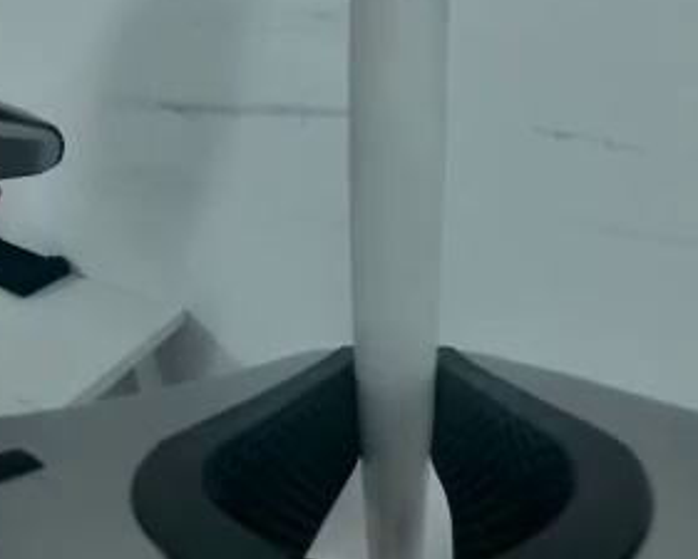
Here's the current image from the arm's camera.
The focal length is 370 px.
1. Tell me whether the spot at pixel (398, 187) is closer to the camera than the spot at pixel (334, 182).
Yes
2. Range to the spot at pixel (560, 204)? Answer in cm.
Approx. 36.1cm
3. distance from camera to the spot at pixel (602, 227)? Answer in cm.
Approx. 35.8cm
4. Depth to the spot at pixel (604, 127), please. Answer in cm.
Approx. 31.1cm
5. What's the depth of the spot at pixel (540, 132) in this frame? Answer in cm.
Approx. 33.4cm
